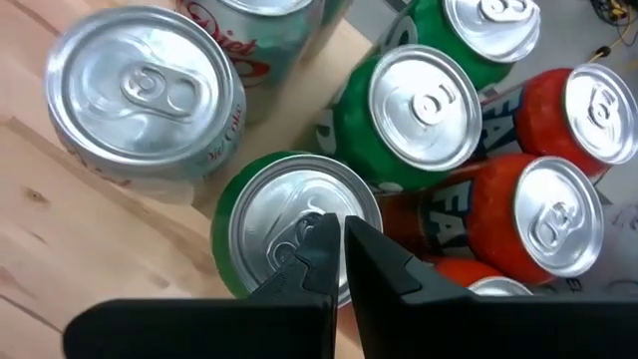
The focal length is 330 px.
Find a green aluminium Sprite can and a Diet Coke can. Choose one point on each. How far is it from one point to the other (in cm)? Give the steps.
Green aluminium Sprite can: at (400, 126), depth: about 12.9 cm
Diet Coke can: at (262, 30), depth: about 12.6 cm
Gap across the image: about 6.6 cm
Depth gap = 12.9 - 12.6 = 0.3 cm
Distance = sqrt(gap across the image^2 + depth gap^2) = sqrt(6.6^2 + 0.3^2) = 6.6 cm
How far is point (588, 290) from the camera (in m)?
0.16
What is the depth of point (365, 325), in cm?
8.0
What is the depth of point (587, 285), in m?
0.16
